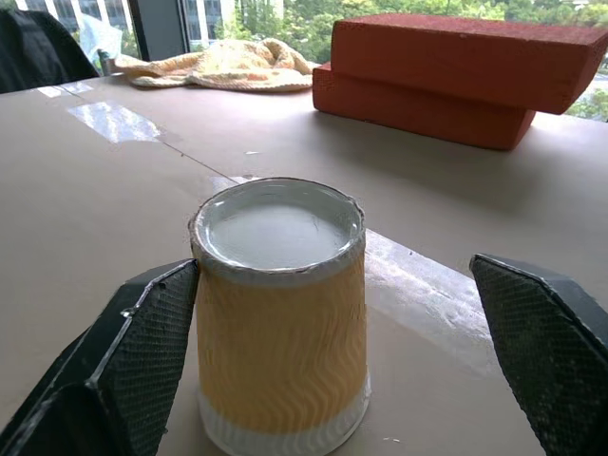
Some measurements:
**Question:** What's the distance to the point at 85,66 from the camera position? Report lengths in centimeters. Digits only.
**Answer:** 88.4

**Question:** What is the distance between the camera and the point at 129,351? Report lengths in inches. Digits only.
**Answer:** 2.5

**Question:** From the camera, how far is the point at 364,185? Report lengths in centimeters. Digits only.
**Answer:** 29.0

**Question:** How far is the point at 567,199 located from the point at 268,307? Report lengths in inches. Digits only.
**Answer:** 10.7

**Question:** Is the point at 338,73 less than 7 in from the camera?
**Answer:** no

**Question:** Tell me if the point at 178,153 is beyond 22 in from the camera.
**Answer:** no

